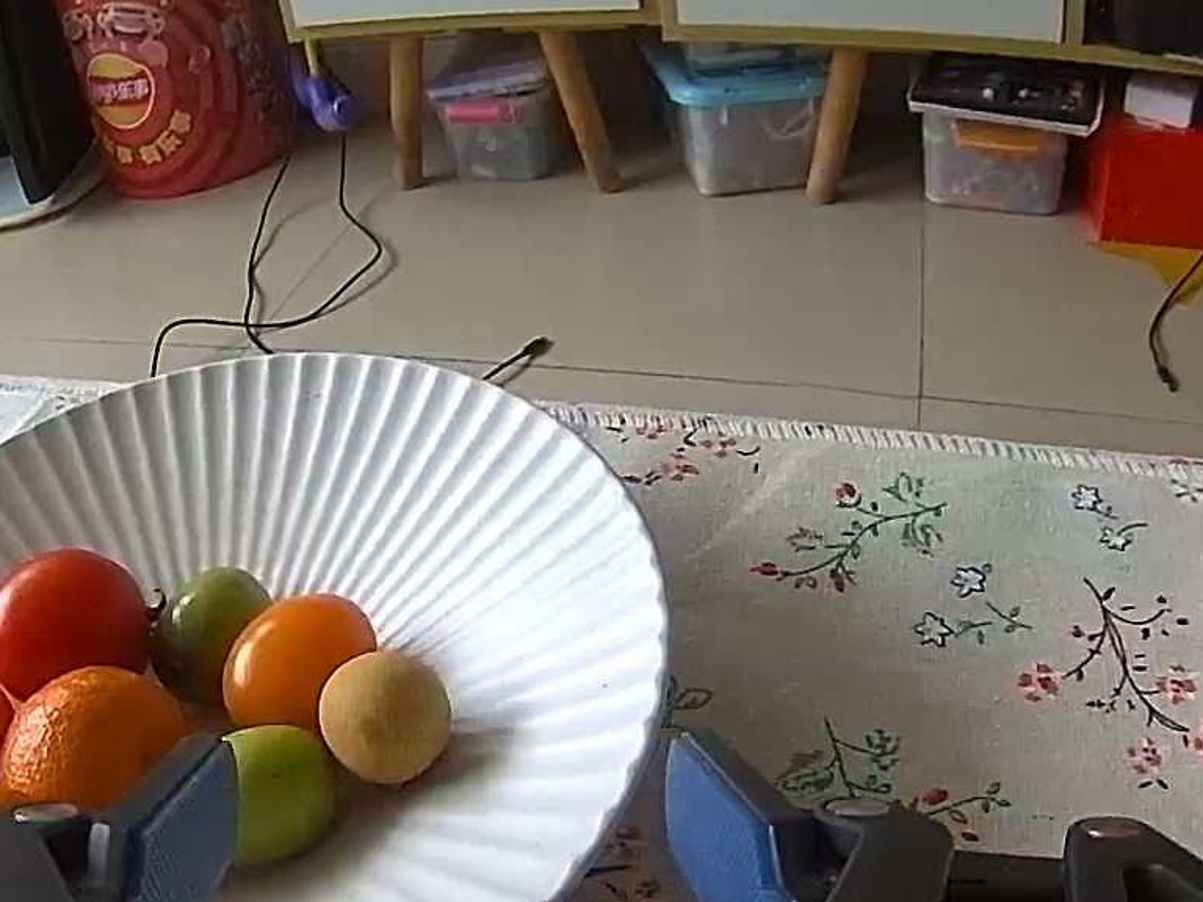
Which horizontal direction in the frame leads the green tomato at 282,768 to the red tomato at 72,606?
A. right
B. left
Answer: B
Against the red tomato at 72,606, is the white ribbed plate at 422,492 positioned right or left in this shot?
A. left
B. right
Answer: B
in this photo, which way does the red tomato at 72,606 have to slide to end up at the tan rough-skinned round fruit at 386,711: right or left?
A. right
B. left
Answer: A
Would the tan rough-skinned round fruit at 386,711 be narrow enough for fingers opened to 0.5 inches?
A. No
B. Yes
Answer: A
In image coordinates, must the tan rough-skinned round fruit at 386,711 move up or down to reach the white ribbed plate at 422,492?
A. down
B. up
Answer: B
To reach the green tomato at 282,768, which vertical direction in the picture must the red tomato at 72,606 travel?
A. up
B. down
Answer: B
